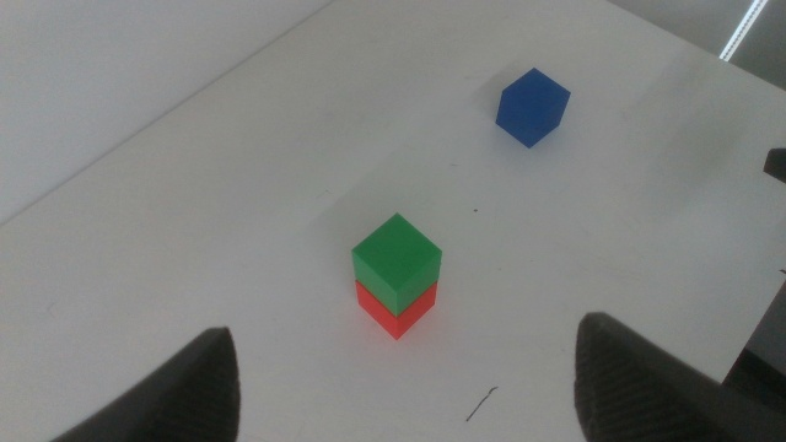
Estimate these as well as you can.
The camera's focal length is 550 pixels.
### Which side of the fingers is the green cube near (397, 258) on, and how far over (millimeters)?
About 1 mm left.

### distance camera the green cube near (397, 258)
Use millimeters.
Looks like 411 mm.

